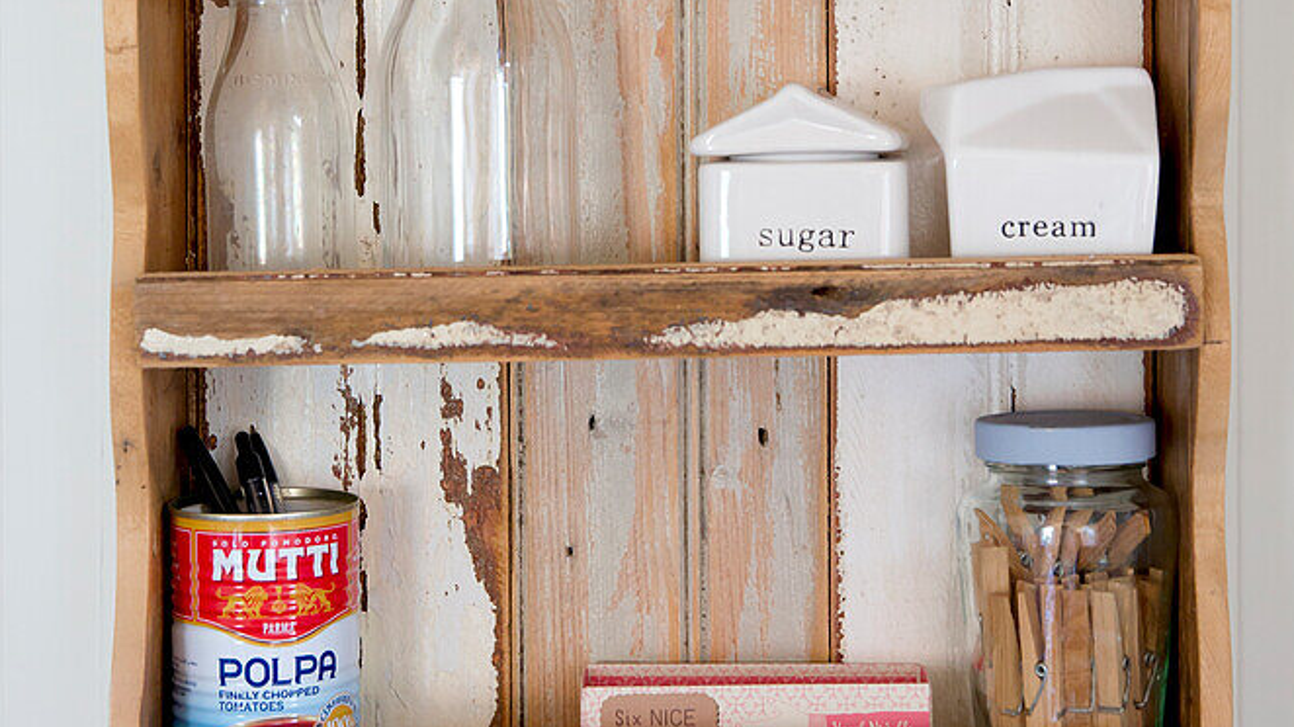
### What's the range from the camera to the red tomato can?
39.6 inches

### what is distance of the glass jar with blue lid at pixel (1068, 583) to the camera
40.1 inches

### How far would I have to move to get from the cardboard box at pixel (753, 712) to the glass bottle with green lid at pixel (274, 112) in a straight line?
12.0 inches

